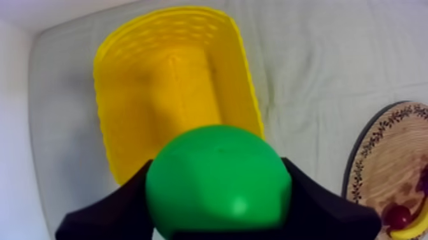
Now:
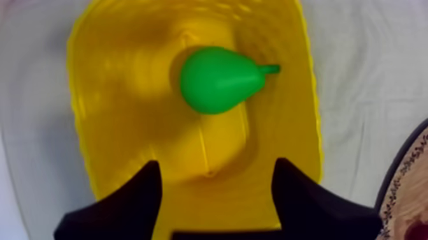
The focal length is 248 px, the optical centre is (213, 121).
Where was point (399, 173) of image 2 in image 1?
[360, 156]
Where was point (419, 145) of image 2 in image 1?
[377, 130]
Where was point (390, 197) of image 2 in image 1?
[355, 178]
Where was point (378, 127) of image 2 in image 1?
[333, 118]
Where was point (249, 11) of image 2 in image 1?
[212, 36]
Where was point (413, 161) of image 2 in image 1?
[372, 145]
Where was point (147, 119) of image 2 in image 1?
[147, 118]
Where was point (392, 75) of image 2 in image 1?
[342, 74]
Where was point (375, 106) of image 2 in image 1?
[328, 100]
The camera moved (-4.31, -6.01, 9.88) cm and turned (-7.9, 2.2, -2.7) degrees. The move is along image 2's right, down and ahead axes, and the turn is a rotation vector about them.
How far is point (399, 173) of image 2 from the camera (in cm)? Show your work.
Same point in image 1: (360, 156)
Lens distortion: too large to triangulate
Depth ≈ 29.1 cm
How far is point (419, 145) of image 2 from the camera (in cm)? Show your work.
Same point in image 1: (377, 130)
Lens distortion: too large to triangulate
Depth ≈ 28.6 cm
